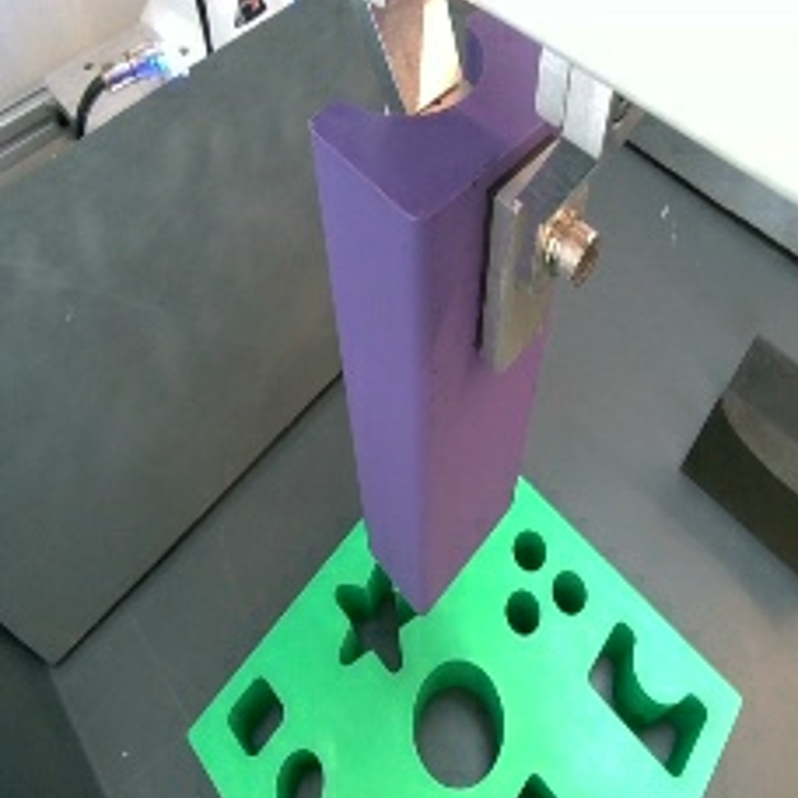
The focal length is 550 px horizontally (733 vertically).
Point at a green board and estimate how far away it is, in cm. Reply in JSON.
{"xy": [684, 771], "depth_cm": 30.2}
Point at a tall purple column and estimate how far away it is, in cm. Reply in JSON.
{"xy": [428, 344], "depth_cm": 13.4}
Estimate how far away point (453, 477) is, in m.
0.185
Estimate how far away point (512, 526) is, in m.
0.363
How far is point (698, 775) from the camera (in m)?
0.301
